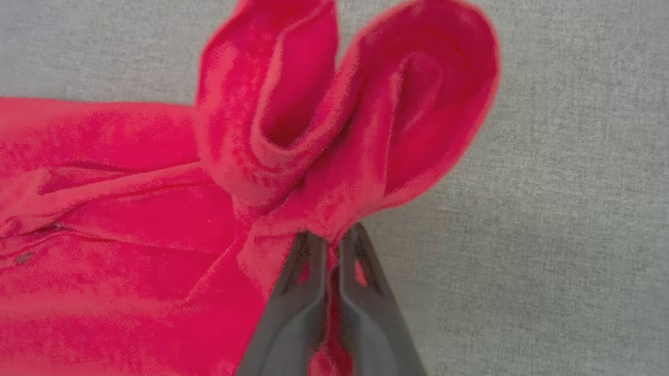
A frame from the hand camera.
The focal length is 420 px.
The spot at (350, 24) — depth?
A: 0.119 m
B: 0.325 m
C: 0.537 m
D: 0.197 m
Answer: D
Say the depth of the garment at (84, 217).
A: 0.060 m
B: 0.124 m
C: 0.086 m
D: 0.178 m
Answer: D
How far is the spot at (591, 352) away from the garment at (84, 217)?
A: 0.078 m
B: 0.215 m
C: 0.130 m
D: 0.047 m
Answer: B
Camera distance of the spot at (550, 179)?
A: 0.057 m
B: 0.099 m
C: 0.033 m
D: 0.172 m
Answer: D
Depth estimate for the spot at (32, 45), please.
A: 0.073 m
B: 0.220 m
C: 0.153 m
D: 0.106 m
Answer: B
